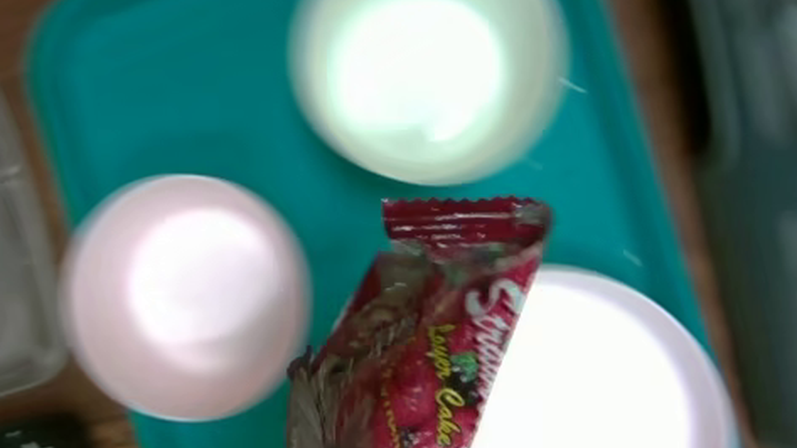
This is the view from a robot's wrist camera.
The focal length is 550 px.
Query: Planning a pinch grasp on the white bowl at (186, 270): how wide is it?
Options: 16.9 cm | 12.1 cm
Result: 12.1 cm
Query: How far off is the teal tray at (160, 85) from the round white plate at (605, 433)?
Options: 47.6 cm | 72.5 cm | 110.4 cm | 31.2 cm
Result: 31.2 cm
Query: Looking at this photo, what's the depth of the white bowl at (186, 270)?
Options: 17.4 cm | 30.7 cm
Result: 30.7 cm
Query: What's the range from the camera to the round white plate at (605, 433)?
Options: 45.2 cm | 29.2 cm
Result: 29.2 cm
